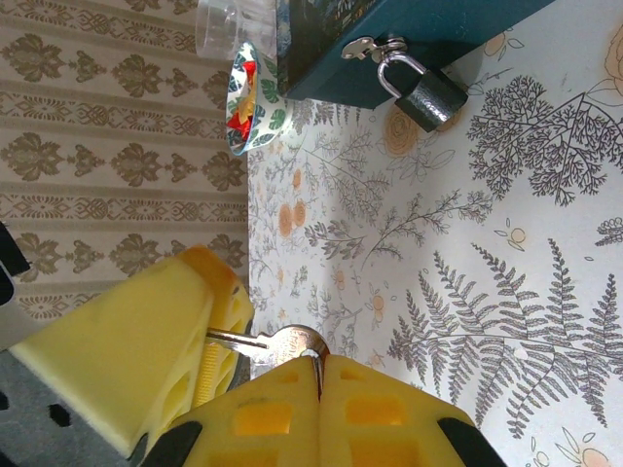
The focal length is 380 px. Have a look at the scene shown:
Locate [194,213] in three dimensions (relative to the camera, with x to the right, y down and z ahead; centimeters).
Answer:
(-19.8, -3.2, 62.6)

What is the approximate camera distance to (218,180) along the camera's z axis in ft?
2.118

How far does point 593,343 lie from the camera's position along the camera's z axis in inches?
6.16

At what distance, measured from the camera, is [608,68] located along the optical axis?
5.97 inches

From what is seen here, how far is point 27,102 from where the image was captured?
529mm

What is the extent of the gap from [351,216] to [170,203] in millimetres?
390

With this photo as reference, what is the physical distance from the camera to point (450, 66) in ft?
0.740

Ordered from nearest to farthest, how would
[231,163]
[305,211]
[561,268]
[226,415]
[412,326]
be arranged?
[226,415] → [561,268] → [412,326] → [305,211] → [231,163]

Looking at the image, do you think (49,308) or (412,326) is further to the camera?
(49,308)

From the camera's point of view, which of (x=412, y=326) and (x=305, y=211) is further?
(x=305, y=211)

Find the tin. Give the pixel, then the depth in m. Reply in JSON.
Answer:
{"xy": [428, 29], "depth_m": 0.188}

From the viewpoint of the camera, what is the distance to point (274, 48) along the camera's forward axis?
1.555ft

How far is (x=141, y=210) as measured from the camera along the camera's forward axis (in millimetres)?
590

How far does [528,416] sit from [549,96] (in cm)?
15.2

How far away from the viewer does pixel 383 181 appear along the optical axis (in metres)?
0.284

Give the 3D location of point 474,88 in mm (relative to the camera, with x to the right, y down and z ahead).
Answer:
(89, -81, 210)

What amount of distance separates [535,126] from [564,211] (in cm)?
4.3

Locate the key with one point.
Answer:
(287, 342)

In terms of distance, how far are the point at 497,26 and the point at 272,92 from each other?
24.6cm
